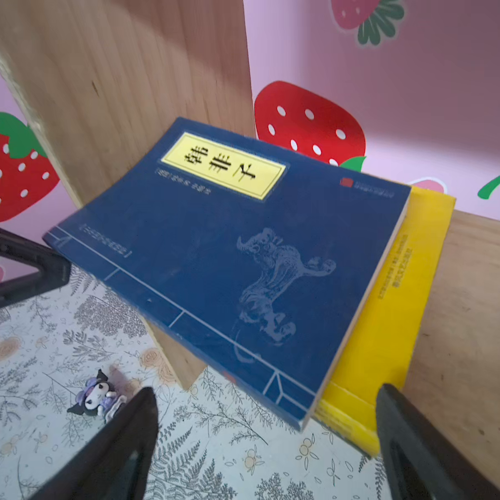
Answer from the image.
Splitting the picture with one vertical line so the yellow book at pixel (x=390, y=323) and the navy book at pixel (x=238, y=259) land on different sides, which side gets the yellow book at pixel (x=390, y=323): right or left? right
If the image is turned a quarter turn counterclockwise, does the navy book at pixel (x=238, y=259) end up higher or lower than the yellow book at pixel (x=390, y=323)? lower
